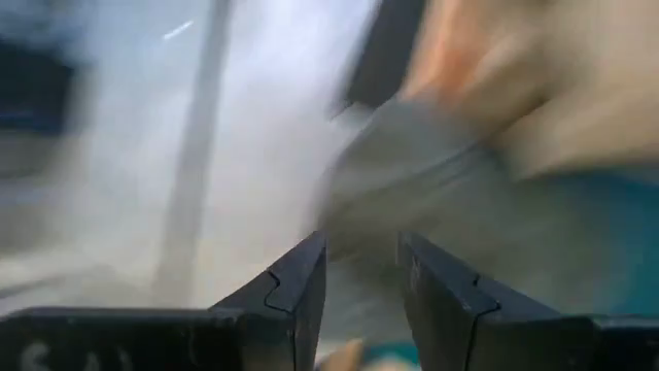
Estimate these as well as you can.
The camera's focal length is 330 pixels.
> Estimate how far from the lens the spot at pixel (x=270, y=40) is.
146cm
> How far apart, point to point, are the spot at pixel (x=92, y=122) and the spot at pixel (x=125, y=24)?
66cm
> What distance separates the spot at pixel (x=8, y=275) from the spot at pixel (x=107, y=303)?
140cm
